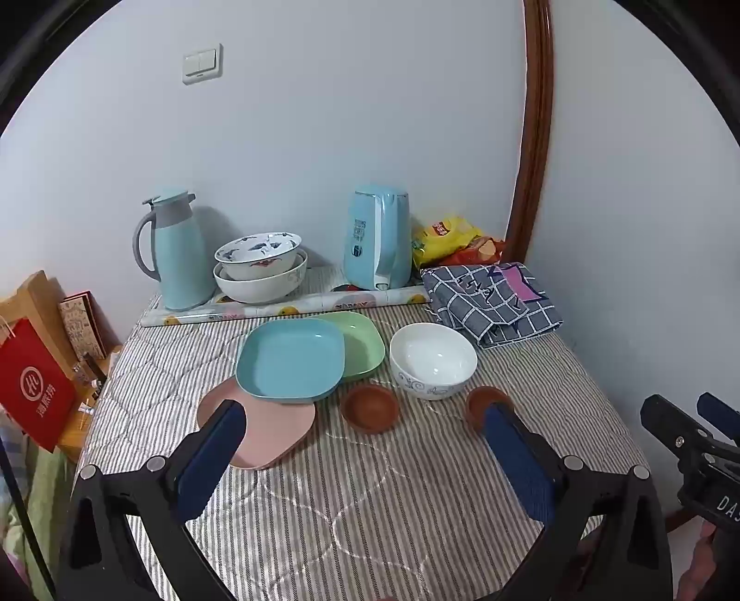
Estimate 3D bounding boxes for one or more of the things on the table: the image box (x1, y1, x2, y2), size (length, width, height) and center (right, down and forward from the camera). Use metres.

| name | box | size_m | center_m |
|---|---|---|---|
| small brown bowl | [340, 384, 400, 434] | [0.068, 0.065, 0.028] | [0.001, 0.142, 0.340] |
| small brown bowl | [466, 386, 514, 433] | [0.084, 0.049, 0.029] | [0.160, 0.145, 0.349] |

